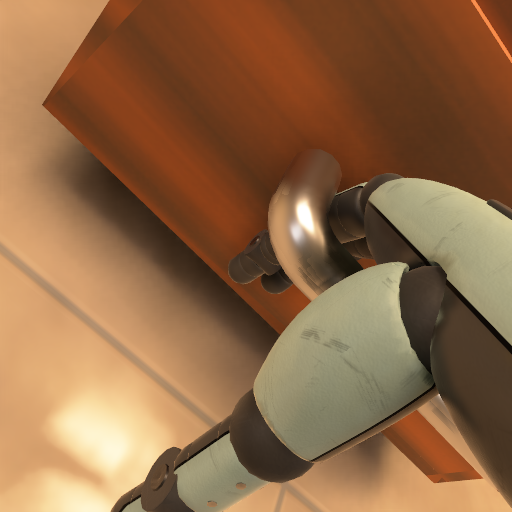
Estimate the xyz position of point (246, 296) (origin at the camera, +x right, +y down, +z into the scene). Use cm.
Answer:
(-0.4, 1.9, 22.4)

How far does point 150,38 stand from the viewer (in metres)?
0.158

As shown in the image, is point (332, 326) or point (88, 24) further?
point (88, 24)

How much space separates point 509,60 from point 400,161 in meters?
0.041

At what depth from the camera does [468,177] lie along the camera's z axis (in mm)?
153

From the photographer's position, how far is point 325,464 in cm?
26.2

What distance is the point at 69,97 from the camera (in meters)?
0.184

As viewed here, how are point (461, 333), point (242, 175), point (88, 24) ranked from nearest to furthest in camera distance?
point (461, 333) < point (242, 175) < point (88, 24)

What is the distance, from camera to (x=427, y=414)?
0.135 m

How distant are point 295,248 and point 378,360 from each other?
0.149ft

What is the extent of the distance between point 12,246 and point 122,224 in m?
0.054

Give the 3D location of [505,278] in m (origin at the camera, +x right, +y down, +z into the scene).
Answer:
(0.035, 0.003, 0.066)

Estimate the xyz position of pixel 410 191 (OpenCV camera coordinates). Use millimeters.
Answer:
(33, -14, 100)

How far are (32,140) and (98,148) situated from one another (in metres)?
0.043

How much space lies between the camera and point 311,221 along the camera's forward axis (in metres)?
0.116

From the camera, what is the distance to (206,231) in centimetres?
20.6

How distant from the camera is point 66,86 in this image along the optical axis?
0.596ft

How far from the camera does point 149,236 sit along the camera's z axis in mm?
241

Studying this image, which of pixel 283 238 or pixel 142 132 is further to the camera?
pixel 142 132

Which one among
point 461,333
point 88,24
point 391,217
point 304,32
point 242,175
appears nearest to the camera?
point 461,333

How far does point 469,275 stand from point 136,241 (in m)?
0.187

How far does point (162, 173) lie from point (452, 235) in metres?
0.137

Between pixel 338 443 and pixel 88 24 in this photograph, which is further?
pixel 88 24
